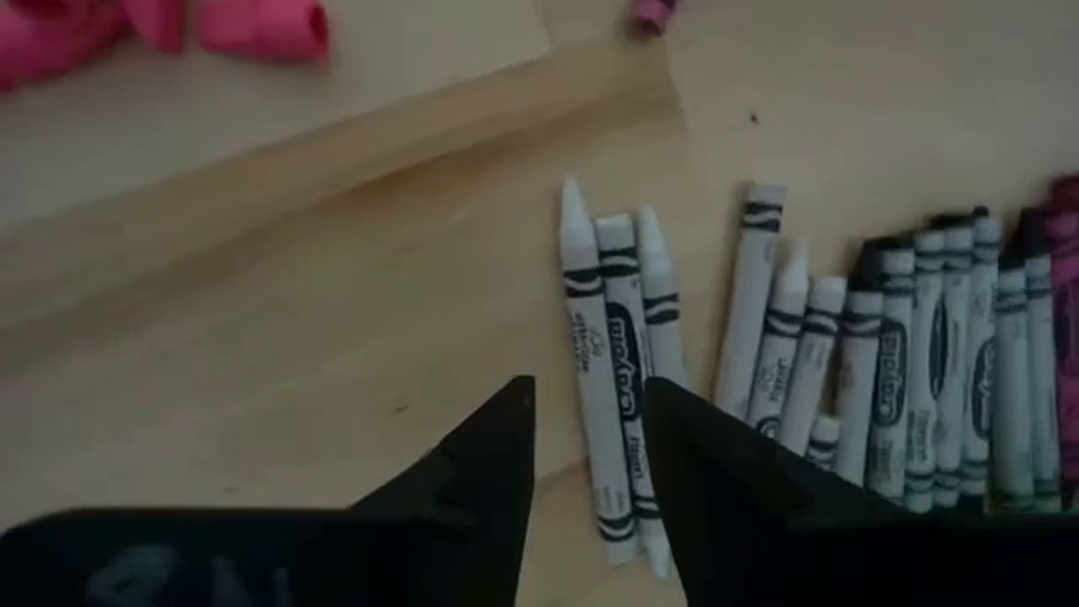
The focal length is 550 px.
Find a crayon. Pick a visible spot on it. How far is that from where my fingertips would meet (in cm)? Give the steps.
Where the fingertips would meet: at (593, 403), depth ≈ 11.0 cm
Crayon: at (582, 280), depth ≈ 12.5 cm
Ahead = object depth - fingertip depth = 12.5 - 11.0 = 1.5 cm
Right of the fingertips ≈ -0.1 cm
Down from the fingertips ≈ -2.5 cm
Total distance = √(ahead² + right² + down²) = √(1.5² + (-0.1)² + (-2.5)²) = 2.9 cm
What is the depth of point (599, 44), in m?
0.121
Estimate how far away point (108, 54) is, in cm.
10.3
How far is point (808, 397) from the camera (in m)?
0.137
